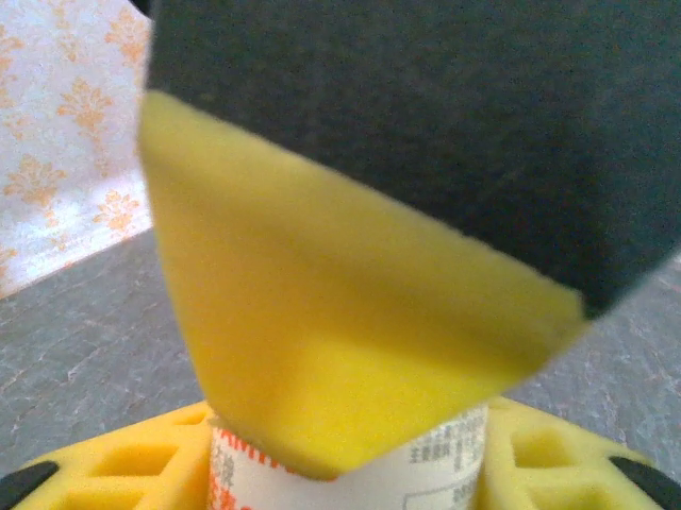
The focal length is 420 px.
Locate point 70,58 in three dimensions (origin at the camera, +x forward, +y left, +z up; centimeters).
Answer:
(41.8, 26.7, 19.9)

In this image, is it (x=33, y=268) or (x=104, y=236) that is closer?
(x=33, y=268)

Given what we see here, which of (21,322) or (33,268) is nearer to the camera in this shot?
(21,322)

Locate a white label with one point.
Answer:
(426, 468)

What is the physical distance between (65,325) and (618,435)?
465 millimetres

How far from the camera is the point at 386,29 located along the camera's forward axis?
1.01 inches

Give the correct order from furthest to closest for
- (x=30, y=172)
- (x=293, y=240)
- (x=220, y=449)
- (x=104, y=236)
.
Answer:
(x=104, y=236), (x=30, y=172), (x=220, y=449), (x=293, y=240)

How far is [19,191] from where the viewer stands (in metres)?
0.411

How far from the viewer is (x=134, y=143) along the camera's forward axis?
50.3 centimetres

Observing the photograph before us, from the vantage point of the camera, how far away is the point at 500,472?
0.059 metres

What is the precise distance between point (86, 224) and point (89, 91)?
146 millimetres

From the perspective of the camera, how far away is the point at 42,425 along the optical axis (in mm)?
294

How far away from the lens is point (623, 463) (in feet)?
0.195

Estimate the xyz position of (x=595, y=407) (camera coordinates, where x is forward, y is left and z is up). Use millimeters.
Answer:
(316, -198, -116)

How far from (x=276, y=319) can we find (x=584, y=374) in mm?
387

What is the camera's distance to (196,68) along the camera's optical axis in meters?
0.028

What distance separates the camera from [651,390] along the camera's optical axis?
13.06 inches
